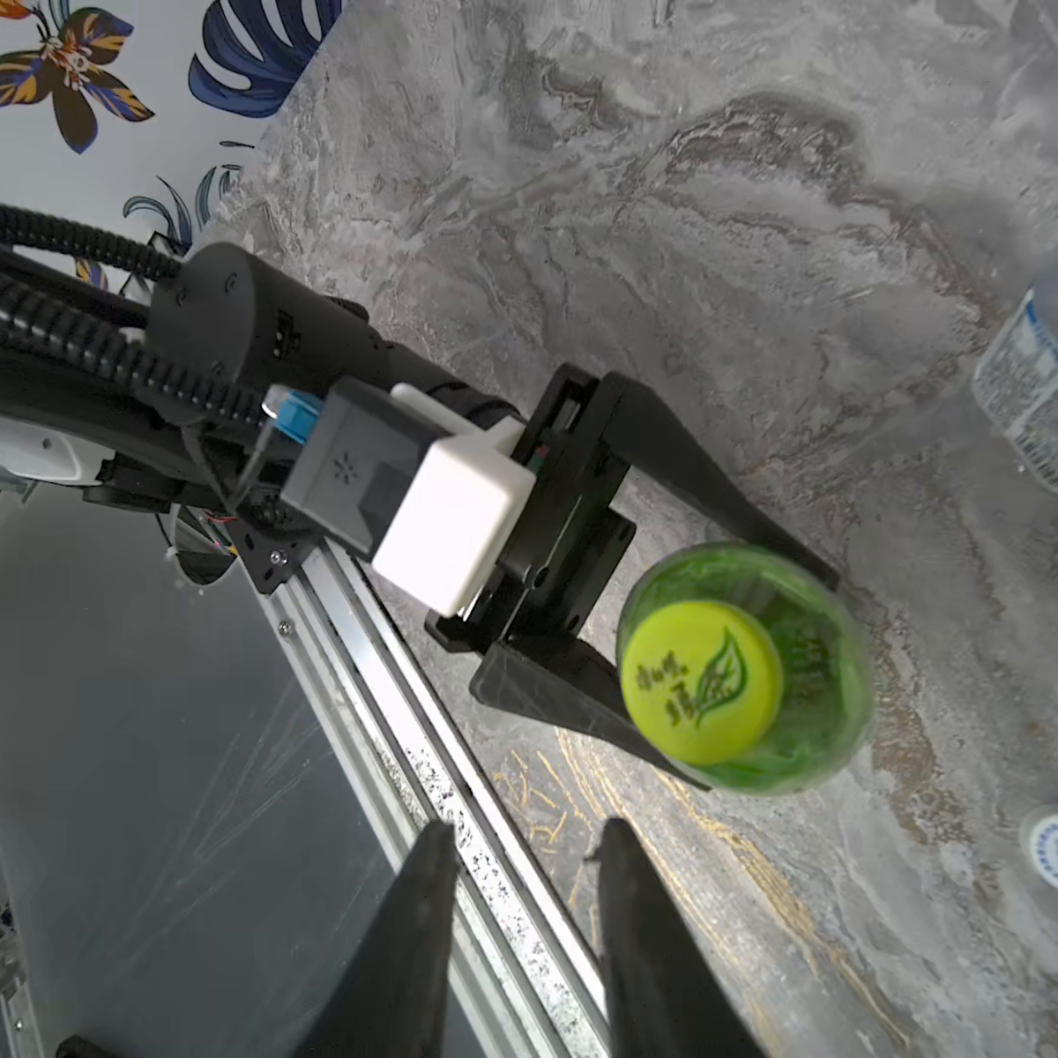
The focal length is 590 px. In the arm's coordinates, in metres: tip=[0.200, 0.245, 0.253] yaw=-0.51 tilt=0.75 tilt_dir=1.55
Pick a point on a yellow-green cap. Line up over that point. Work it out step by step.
Yellow-green cap: pixel (702, 681)
Going straight down, the gripper lands at: (653, 757)
Error right in the image ≈ 0.024 m
Error up in the image ≈ 0.025 m
Image right, in the arm's axes = (cos(yaw), sin(yaw)) = (cos(-0.51), sin(-0.51)) = (0.873, -0.488)
Image up, in the arm's axes = (-sin(yaw), cos(yaw)) = (0.488, 0.873)
Move = error right × image right + error up × image up = 0.024 × (0.873, -0.488) + 0.025 × (0.488, 0.873) = (0.033, 0.010) m
Goal = tip + move = (0.200, 0.245) + (0.033, 0.010) = (0.233, 0.255) m
Length of the move = √(0.033² + 0.010²) = 0.034 m
Lined up to begin with (within 0.02 m)? 0.034 ≥ 0.02, so no
